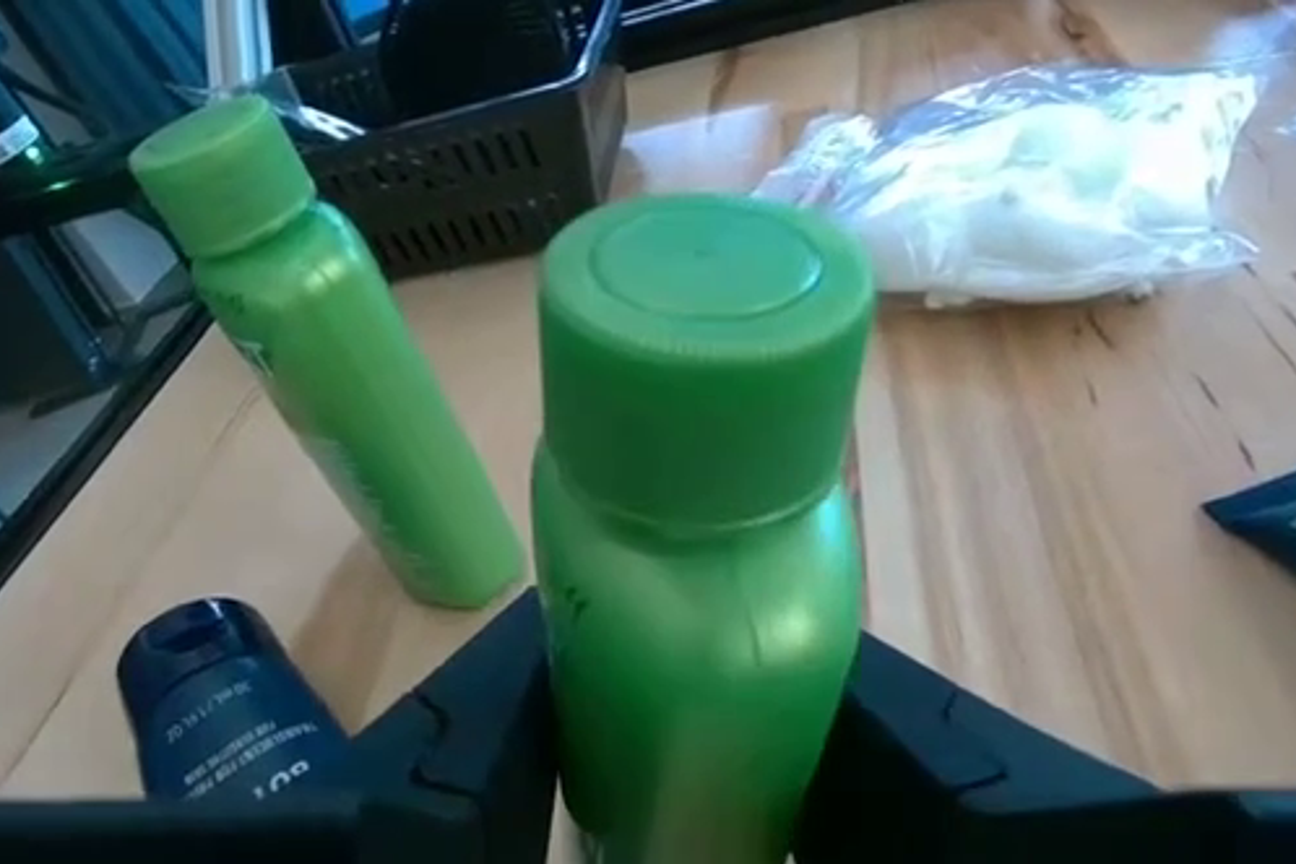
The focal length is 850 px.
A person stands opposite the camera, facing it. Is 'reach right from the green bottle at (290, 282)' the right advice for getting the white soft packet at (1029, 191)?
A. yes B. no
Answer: B
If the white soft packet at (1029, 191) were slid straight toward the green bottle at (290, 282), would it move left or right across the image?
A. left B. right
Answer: A
